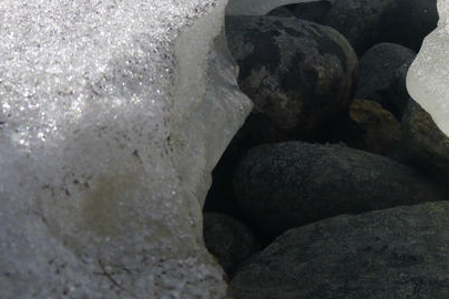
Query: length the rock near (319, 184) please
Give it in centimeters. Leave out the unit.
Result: 27.0
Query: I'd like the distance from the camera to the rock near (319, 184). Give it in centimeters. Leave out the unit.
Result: 103.7
